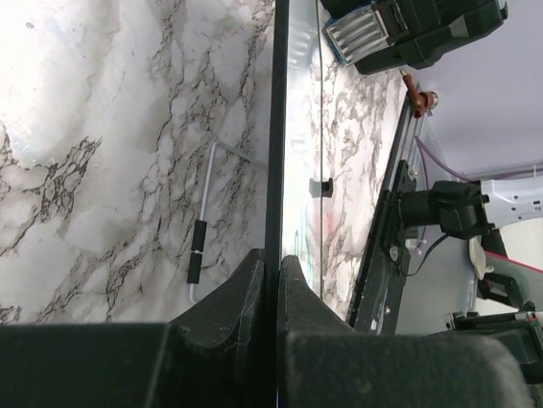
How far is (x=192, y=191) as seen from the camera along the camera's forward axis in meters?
0.335

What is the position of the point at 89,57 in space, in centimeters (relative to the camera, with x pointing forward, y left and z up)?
(27.9, 13.2, 10.6)

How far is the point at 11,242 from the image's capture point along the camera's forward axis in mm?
229

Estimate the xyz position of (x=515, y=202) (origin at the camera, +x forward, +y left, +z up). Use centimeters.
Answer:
(52.3, -35.1, 0.3)

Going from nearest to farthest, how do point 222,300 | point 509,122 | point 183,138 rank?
point 222,300 < point 183,138 < point 509,122

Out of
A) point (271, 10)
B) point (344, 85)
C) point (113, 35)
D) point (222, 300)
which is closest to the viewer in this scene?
point (222, 300)

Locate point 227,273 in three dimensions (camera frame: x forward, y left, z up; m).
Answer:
(0.355, 0.041, -0.065)

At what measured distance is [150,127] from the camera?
0.311 m

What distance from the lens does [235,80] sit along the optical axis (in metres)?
0.393

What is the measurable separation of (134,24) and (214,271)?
0.217 metres

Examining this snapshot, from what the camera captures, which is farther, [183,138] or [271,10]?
[271,10]

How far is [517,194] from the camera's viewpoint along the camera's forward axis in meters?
0.522

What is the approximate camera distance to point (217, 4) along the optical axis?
386 millimetres

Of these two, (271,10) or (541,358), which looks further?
(271,10)

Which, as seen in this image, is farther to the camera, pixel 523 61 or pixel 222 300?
pixel 523 61

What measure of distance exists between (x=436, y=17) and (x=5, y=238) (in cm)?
53.1

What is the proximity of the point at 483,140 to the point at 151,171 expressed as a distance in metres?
0.849

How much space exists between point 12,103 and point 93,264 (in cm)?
11.4

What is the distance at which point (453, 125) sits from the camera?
0.879 meters

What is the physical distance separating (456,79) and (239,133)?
2.060 ft

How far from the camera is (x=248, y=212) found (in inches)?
15.18

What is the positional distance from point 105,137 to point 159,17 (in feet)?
0.409

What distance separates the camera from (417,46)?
52.0 cm
